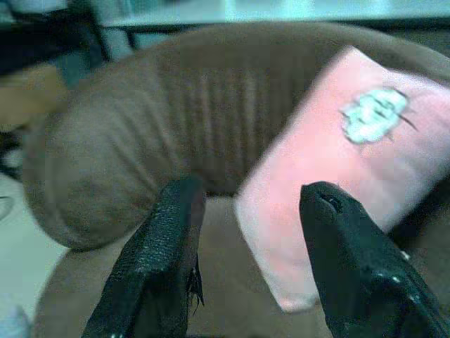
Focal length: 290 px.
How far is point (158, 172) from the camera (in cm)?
66.2
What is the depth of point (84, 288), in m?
0.530
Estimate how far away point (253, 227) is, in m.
0.493
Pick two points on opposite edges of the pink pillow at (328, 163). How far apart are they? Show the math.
Actual size ≈ 23.1 cm
Endpoints: (287, 123), (392, 226)
Apparent size = √((392 - 287)² + (226 - 123)²) = 147 px
